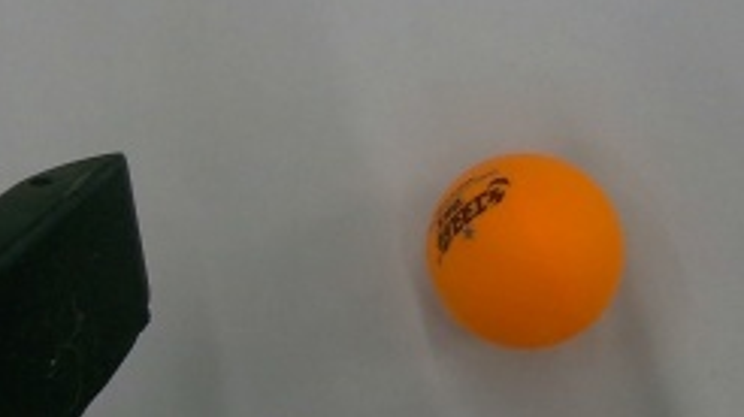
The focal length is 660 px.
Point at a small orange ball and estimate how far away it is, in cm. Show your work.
Position in the image: (527, 249)
Edges: (427, 250), (624, 250)
Size in pixels = 624 - 427 = 197 px
True size ≈ 3.8 cm
Depth = focal length · true size / size in pixels = 660 · 3.8 / 197 = 12.7 cm
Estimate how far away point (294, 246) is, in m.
0.16
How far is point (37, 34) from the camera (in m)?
0.17
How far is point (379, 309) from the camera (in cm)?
15.7
